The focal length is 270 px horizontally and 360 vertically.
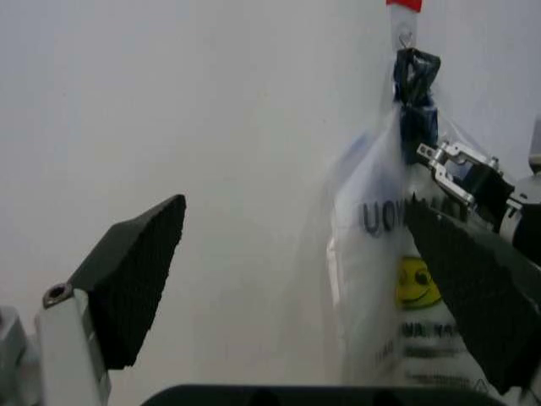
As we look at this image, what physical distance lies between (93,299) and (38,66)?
39.9 cm

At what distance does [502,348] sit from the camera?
3.02 inches

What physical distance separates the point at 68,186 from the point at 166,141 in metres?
0.14

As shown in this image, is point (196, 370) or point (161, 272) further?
point (196, 370)

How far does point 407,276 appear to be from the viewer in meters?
0.43

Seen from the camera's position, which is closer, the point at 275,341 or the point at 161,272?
the point at 161,272

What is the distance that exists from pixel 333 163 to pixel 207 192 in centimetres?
19.0

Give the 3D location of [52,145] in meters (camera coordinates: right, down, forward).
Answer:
(-0.284, -0.058, 0.357)

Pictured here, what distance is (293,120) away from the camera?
403 millimetres

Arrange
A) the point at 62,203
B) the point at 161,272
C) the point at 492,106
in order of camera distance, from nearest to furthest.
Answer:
the point at 161,272
the point at 62,203
the point at 492,106

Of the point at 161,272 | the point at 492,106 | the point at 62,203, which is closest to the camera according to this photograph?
the point at 161,272

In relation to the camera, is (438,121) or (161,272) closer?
(161,272)

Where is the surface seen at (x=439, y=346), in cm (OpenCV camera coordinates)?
(26.9, 16.6, 42.8)

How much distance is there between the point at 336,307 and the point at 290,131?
195 millimetres

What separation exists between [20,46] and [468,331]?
49.0 centimetres

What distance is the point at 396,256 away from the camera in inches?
15.55

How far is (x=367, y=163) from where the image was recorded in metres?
0.38

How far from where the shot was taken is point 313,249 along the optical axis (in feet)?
1.38

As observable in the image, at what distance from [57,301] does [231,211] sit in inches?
12.90

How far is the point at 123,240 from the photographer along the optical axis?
8.9 cm

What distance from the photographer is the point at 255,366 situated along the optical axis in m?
0.42

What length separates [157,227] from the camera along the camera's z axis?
4.01 inches

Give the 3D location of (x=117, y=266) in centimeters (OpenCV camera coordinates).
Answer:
(-4.4, 1.3, 8.0)
